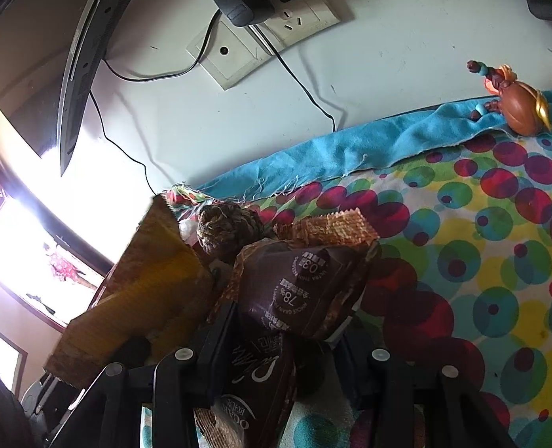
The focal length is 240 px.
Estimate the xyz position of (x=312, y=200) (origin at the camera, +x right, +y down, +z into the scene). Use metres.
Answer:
(0.032, -0.021, 0.209)

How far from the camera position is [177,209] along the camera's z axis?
444 mm

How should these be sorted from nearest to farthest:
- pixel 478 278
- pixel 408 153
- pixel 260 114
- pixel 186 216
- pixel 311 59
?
pixel 478 278, pixel 408 153, pixel 311 59, pixel 260 114, pixel 186 216

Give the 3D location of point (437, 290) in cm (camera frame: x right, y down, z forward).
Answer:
(7.8, 3.1, 9.6)

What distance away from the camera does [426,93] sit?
0.195m

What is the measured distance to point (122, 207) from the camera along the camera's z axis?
27.33 inches

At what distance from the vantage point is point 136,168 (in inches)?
19.35

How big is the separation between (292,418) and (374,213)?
13.5 cm

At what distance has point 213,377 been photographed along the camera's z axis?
0.064m

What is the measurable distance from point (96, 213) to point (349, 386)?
1.139 metres

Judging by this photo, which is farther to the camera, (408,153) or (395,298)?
(408,153)

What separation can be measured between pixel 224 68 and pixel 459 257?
0.981ft

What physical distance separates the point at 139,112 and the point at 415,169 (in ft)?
1.390

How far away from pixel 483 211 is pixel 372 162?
104mm

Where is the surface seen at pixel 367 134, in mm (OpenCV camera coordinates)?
(85, -86, 210)

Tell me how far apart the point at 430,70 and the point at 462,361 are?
25.3cm

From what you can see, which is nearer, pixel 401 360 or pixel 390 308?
pixel 401 360

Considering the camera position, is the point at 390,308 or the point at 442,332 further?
the point at 390,308

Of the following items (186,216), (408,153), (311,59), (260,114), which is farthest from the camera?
(186,216)

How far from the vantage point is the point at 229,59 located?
237 millimetres

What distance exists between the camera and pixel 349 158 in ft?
0.688

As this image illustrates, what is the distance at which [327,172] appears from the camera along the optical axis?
0.223 metres

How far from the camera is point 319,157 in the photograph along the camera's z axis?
0.242 meters
